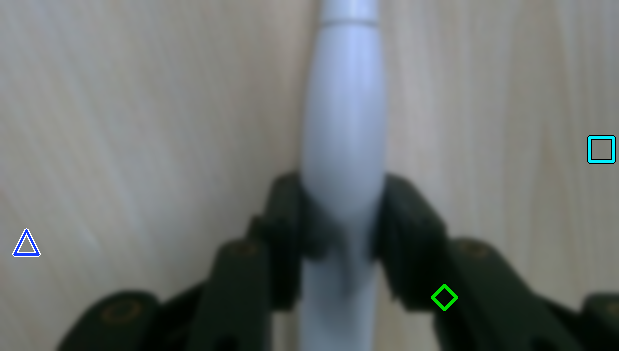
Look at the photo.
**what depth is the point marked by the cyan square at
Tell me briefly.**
Close to 113 millimeters.

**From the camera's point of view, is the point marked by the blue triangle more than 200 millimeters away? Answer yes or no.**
No

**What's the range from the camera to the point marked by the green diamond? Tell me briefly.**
It's 70 millimeters away.

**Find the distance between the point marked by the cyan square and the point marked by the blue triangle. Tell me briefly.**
About 210 millimeters.

